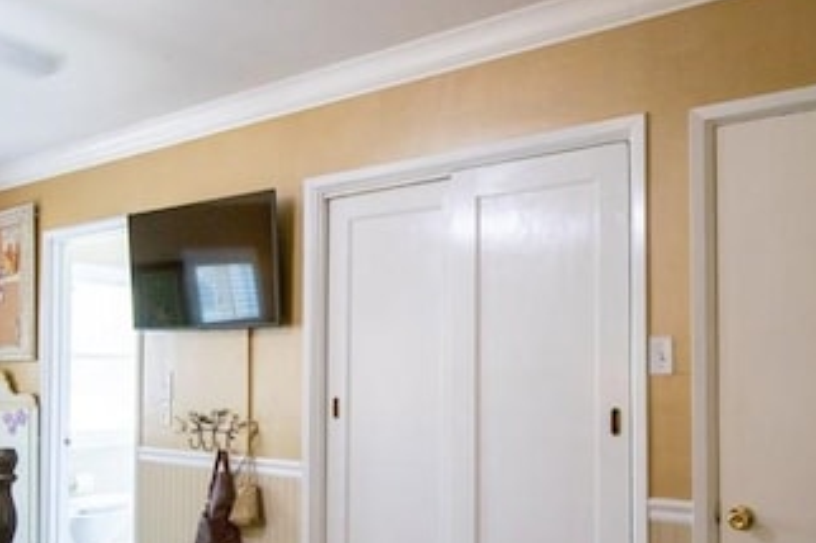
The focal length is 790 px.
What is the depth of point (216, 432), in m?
3.60
